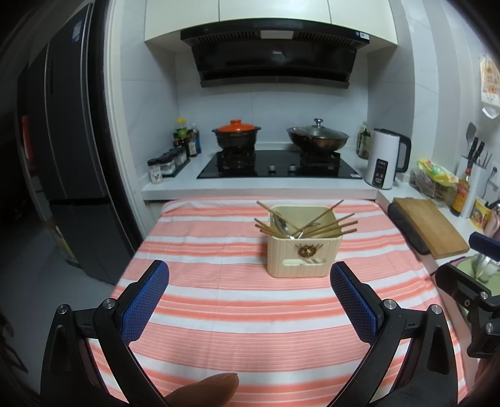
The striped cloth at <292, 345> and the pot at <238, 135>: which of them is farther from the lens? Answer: the pot
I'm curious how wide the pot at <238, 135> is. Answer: 205 millimetres
